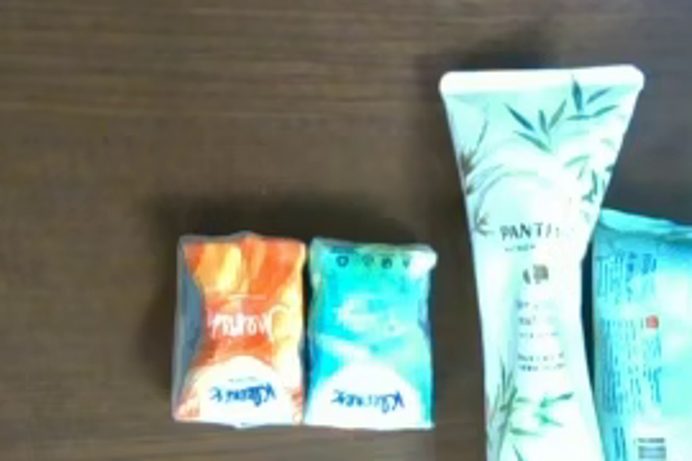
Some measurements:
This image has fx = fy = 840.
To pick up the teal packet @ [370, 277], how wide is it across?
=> 1.9 in
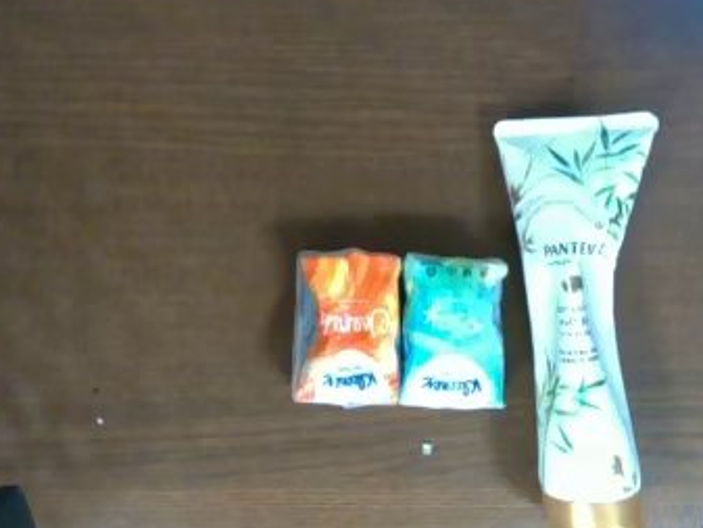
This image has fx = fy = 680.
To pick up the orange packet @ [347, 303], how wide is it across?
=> 2.0 in
